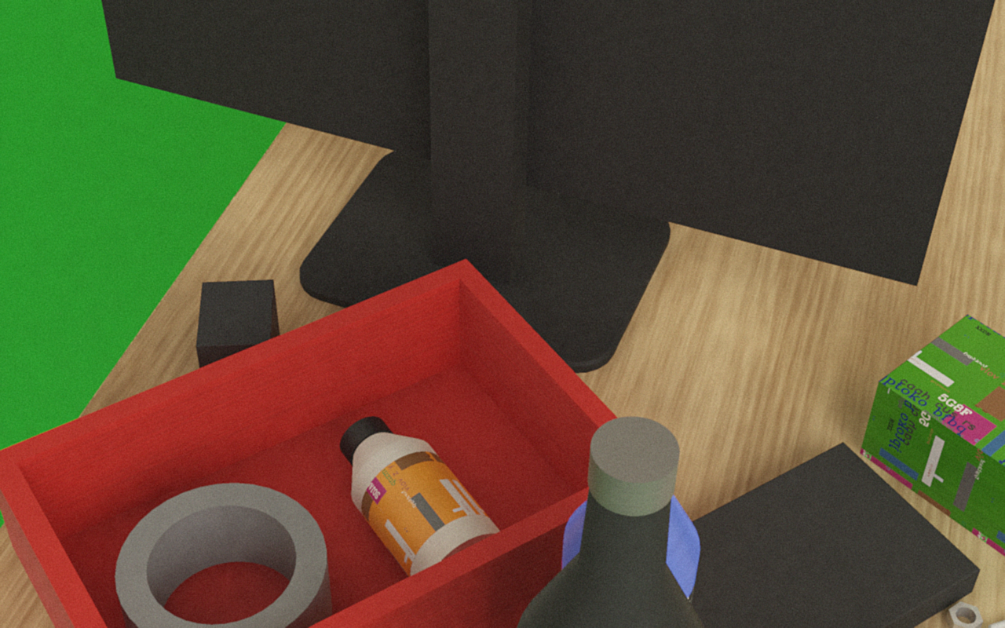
### Depth check: is the spot at x=683, y=231 in front of the box at pixel x=825, y=553 from the camera's point of view?
no

### the camera and the monitor at pixel x=593, y=122 less than 200cm apart?
yes

### Between the nut at pixel x=964, y=612 and the spot at x=563, y=577, which is nearer the lens?
the spot at x=563, y=577

### Tell me how far into the scene the spot at x=105, y=319 sits, measured from the camera. (Unit: centimetres)
220.6cm

### Is the spot at x=398, y=133 located more distant from the camera compared to the spot at x=780, y=73?
yes

### What depth does the camera see the spot at x=987, y=323 at in centimetres?
100.0cm

### Estimate how far from the lens the spot at x=884, y=96 is. (Unit: centimetres)
84.0cm

### How long would a straight line from the nut at pixel x=964, y=612 to the box at pixel x=825, y=553 be in centimetres?
8.1cm

